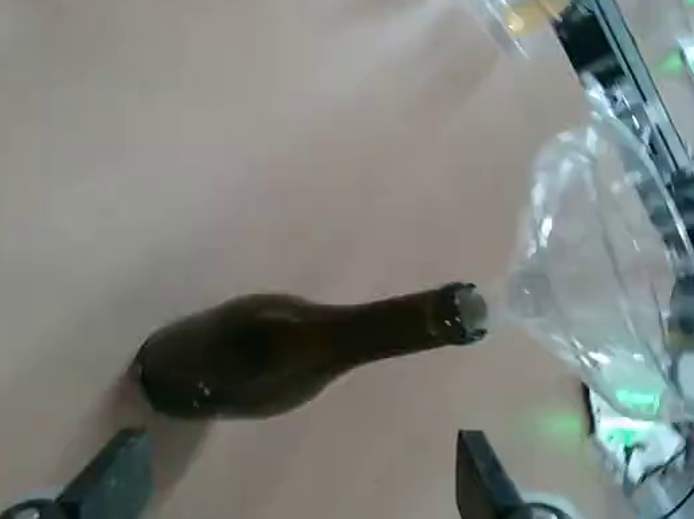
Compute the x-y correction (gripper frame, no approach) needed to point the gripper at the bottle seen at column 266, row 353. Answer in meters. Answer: It's 0.036 m to the left and 0.022 m down.
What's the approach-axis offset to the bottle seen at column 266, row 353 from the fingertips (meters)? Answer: Close to 0.161 m.
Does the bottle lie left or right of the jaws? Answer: Left, no doubt.
